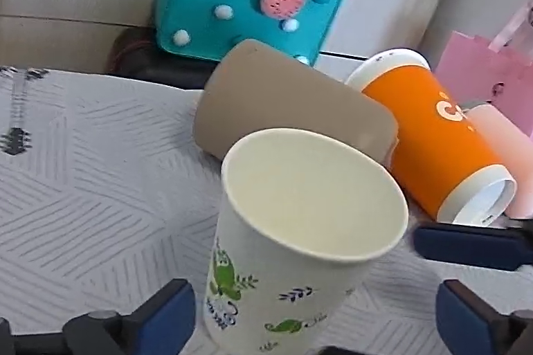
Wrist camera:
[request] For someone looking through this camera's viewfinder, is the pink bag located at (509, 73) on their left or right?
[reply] right
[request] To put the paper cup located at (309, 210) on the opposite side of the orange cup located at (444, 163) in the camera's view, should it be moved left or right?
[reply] right
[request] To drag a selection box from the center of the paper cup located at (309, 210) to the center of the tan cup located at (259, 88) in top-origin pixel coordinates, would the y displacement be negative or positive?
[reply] negative
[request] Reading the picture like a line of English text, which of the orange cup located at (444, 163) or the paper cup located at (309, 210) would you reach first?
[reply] the paper cup
